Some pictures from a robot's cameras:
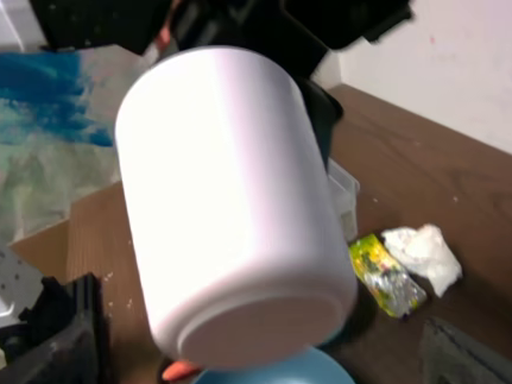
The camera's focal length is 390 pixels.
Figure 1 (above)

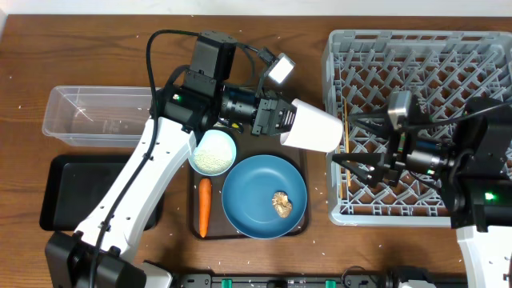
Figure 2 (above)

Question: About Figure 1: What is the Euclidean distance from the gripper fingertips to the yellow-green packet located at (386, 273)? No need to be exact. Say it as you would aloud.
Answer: Eighteen inches

